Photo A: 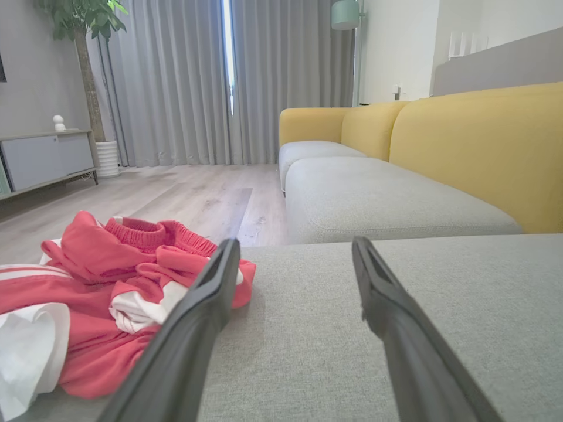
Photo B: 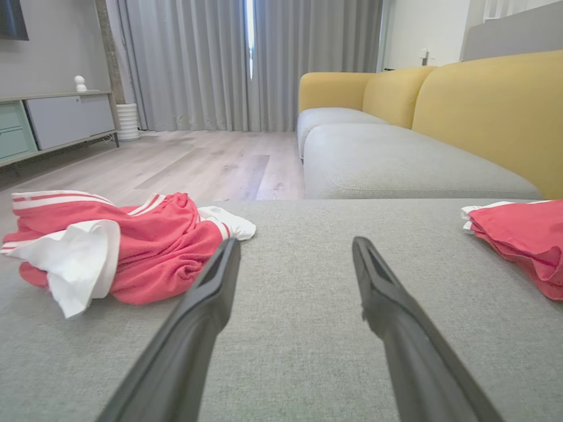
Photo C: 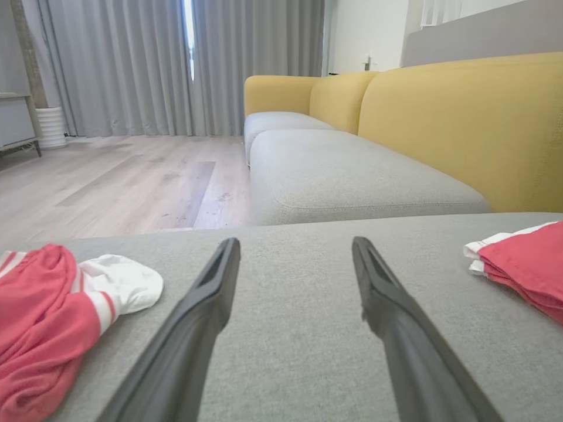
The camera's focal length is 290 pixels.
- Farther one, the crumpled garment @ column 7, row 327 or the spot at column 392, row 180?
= spot at column 392, row 180
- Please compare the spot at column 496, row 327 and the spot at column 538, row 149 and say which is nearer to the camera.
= spot at column 496, row 327
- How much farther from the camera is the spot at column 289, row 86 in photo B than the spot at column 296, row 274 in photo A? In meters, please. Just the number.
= 3.22
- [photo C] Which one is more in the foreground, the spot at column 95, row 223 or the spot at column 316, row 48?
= spot at column 95, row 223
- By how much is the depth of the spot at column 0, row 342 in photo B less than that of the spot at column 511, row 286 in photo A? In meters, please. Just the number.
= 0.09
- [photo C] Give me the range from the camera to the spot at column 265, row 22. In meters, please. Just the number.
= 3.28
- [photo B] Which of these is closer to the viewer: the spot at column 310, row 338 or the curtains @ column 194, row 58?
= spot at column 310, row 338
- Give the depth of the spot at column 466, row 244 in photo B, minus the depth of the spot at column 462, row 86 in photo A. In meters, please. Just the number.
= -1.18
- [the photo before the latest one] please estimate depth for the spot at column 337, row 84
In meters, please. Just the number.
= 2.73
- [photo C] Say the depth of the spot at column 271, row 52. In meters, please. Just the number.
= 3.40
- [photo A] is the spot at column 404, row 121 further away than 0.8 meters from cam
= Yes
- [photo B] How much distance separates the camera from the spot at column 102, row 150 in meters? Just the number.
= 2.66
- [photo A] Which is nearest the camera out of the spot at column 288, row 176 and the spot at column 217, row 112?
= spot at column 288, row 176
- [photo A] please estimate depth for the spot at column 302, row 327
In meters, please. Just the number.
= 0.27
